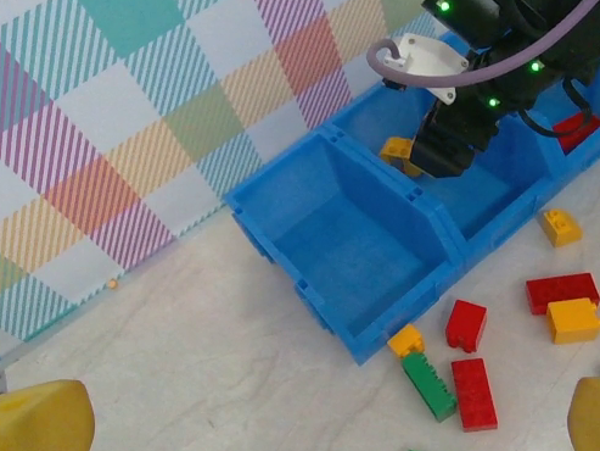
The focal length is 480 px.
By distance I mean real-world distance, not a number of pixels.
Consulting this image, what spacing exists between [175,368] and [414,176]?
0.39 meters

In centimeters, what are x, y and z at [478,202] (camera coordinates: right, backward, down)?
(22.4, -58.7, -2.8)

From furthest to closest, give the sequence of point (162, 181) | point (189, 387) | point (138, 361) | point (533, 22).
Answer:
point (162, 181) → point (138, 361) → point (189, 387) → point (533, 22)

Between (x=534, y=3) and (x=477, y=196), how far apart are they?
0.30m

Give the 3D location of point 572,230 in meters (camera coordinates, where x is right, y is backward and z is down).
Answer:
(0.299, -0.506, 0.006)

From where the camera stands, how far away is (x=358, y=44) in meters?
0.70

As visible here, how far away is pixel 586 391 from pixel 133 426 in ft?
1.88

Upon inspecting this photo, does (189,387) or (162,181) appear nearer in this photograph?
(189,387)

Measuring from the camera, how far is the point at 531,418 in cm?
43.4

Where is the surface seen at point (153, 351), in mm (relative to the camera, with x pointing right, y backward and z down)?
(-185, -616, 160)

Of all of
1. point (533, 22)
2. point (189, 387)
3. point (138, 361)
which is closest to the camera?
point (533, 22)

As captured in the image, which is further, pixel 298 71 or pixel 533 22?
pixel 298 71

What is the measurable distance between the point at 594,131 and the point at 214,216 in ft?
1.74

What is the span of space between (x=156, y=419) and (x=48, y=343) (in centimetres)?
23.1

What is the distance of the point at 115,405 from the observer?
1.924 ft

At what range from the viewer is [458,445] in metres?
0.44

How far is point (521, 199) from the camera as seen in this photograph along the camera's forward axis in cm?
51.4

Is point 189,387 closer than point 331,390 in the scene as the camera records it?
No

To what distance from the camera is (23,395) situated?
0.281ft

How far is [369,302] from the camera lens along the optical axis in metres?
0.56

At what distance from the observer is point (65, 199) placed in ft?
2.04

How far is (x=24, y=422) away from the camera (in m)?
0.08

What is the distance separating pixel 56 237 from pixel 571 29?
2.040 ft
